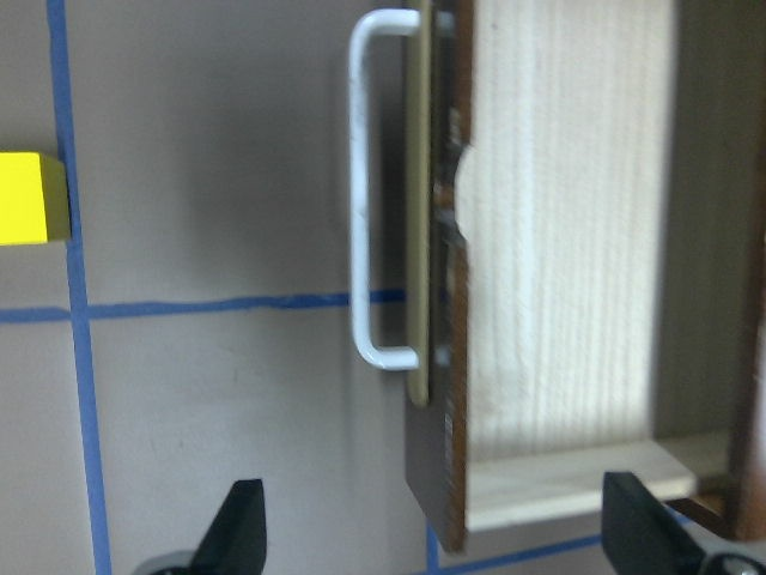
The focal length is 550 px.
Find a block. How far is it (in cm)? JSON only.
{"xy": [32, 179], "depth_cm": 32.2}
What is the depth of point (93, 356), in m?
0.387
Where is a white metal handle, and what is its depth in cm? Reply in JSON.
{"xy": [391, 20], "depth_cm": 29.9}
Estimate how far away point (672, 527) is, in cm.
11.6
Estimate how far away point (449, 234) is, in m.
0.283
